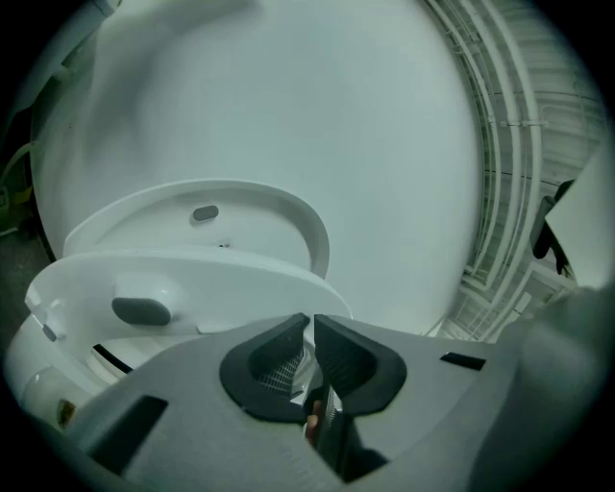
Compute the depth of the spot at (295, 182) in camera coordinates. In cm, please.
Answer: Roughly 27.9 centimeters.
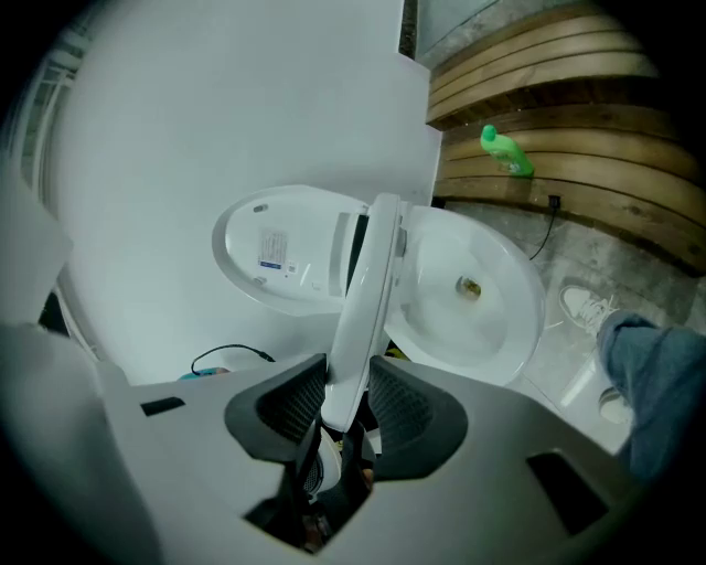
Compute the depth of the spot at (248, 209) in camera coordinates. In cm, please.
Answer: Roughly 49.8 centimeters.
